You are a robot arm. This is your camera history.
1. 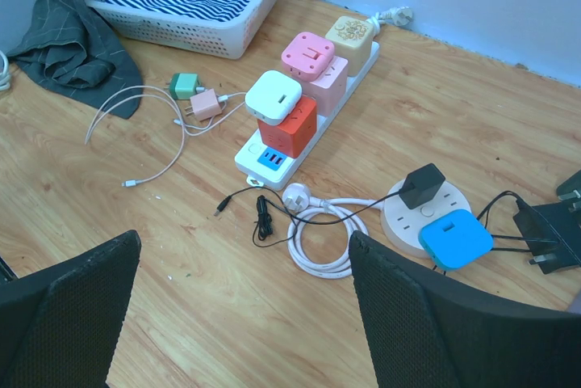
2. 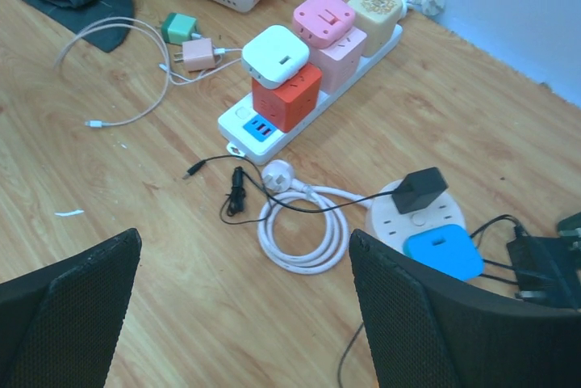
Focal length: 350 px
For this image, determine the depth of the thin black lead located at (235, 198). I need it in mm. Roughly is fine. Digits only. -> 407
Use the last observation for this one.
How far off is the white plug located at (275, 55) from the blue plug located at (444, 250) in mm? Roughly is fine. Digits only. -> 265
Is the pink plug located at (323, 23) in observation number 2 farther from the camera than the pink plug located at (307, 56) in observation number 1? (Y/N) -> N
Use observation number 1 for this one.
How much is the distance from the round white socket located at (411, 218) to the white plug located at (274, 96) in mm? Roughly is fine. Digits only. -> 225
